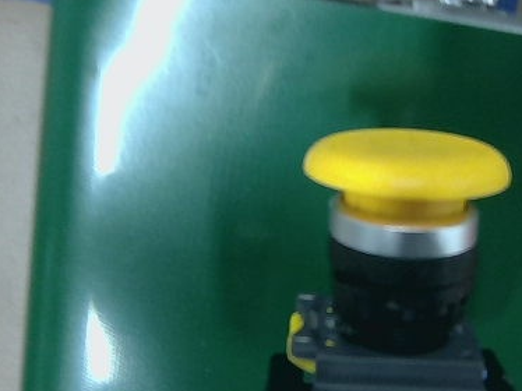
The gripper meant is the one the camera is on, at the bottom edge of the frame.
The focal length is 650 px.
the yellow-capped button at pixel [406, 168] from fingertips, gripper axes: 0.2 cm right, 5.9 cm up, 3.0 cm back
